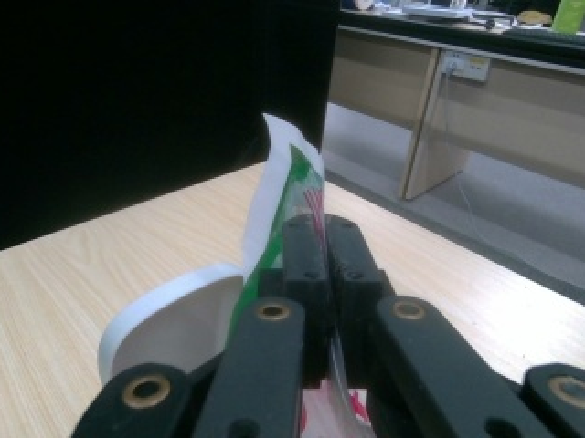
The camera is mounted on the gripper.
camera range to the surface at (521, 179): 226 centimeters
depth to the surface at (33, 75): 73 centimeters
the surface at (417, 187) range from camera: 196 centimeters
range delta the surface at (366, 150) minus the surface at (441, 291): 201 centimeters
the surface at (6, 143) observed depth: 74 centimeters
camera depth of the surface at (388, 163): 228 centimeters
d(the surface at (33, 75), the surface at (417, 187)): 166 centimeters
